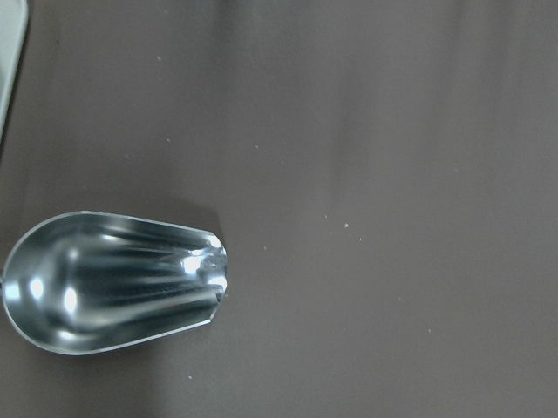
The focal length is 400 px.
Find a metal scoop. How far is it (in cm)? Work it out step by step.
Position in the image: (98, 282)
Endpoints: (114, 214), (114, 348)
Size in the image = 348 - 214 = 134 px
True size ≈ 10.0 cm
Distance = focal length × true size / size in the image = 400 × 10.0 / 134 = 29.9 cm
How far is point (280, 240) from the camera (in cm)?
33.4
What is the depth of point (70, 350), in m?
0.282
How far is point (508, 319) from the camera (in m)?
0.369
